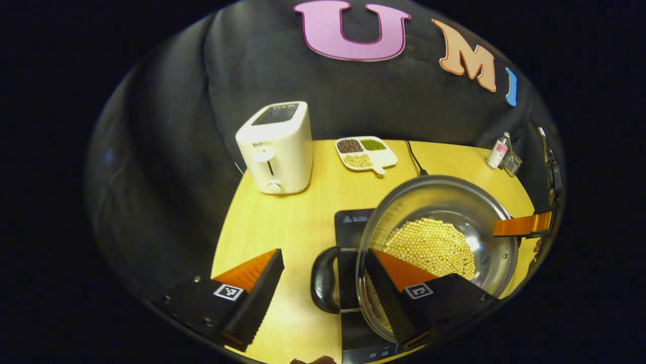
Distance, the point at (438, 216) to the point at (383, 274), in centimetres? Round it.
Approximately 18 cm
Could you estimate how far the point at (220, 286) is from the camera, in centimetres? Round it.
Approximately 6 cm
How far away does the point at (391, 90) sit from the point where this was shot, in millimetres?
Approximately 354 mm
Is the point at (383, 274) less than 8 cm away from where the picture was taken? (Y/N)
N
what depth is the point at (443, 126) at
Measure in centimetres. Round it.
Approximately 42 cm
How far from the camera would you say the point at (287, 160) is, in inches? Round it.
Approximately 12 in
